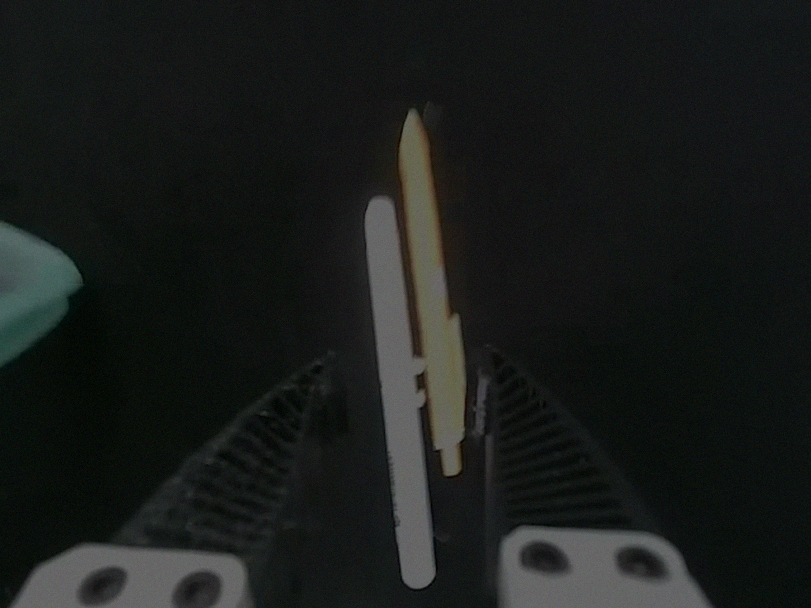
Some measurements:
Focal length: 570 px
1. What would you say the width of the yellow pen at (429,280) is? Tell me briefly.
1.3 cm
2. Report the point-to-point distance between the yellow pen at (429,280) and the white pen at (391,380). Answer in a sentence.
I get 4.2 cm.
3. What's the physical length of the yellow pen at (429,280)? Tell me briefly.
14.7 cm.
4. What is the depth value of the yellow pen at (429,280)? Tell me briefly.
Somewhere near 22.4 cm.
